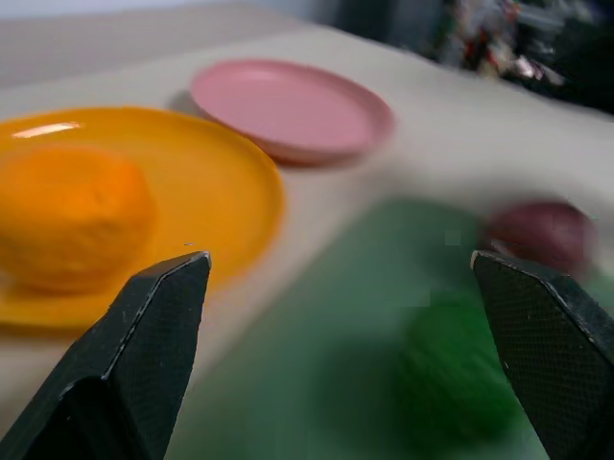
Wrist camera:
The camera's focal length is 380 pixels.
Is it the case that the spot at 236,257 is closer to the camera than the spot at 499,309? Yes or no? No.
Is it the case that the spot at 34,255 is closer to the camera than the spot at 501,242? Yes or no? Yes.
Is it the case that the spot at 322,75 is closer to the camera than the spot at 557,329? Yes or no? No.
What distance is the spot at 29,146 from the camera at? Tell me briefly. Maybe 9.5 in.
